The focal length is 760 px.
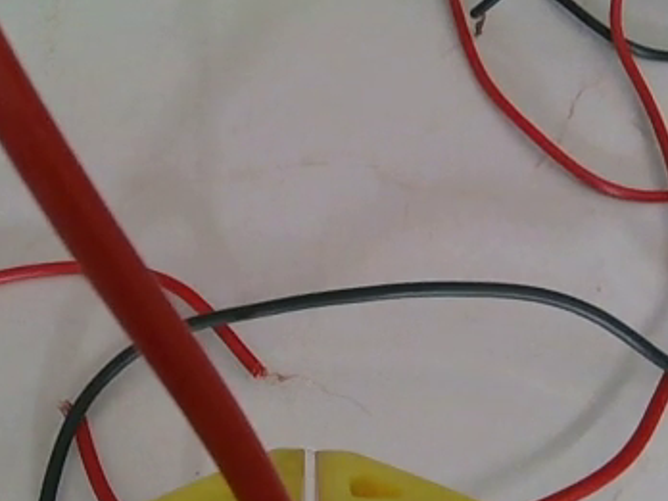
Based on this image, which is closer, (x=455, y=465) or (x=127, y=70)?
(x=455, y=465)

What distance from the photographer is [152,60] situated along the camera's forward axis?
207mm

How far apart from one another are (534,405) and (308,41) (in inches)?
4.61

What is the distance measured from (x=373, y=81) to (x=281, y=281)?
6.7 centimetres

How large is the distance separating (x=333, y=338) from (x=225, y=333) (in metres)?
0.03

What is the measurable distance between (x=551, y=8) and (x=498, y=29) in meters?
0.02

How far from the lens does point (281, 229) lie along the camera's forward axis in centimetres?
19.0

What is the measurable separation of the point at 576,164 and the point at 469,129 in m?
0.03

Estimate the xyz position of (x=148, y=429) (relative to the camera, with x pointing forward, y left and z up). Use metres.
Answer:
(0.165, 0.040, -0.039)

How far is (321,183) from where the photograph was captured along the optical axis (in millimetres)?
197

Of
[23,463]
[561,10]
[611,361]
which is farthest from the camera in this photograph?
[561,10]

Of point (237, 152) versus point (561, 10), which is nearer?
point (237, 152)

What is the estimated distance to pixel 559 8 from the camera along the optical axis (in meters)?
0.24

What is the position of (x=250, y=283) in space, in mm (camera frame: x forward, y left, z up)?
(183, 20, -8)

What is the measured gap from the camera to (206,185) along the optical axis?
0.19 meters

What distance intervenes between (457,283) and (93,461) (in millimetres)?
93

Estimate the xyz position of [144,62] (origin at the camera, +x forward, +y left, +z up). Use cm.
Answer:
(20.7, 5.3, 5.3)

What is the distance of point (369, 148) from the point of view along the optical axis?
20.4 cm

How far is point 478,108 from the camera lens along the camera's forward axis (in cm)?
21.4

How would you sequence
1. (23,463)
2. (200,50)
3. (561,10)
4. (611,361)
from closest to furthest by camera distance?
(23,463), (611,361), (200,50), (561,10)

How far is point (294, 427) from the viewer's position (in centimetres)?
16.9

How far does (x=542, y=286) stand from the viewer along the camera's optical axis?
193 millimetres

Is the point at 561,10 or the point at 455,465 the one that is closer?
the point at 455,465
